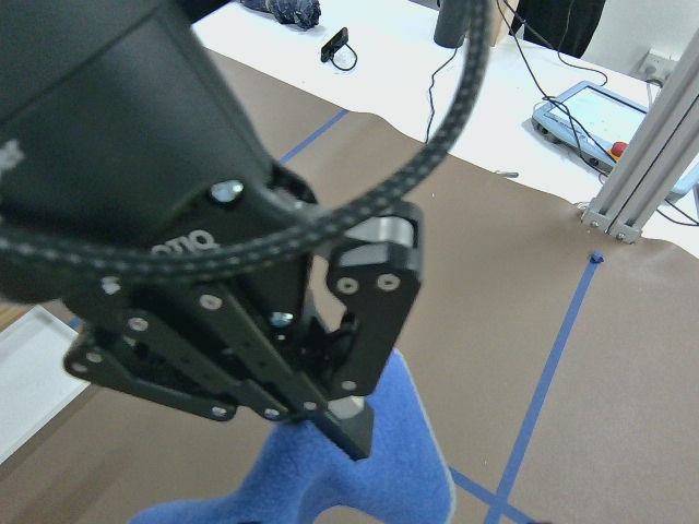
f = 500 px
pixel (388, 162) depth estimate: 68.3 centimetres
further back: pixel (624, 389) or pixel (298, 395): Pixel (624, 389)
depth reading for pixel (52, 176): 9.3 centimetres
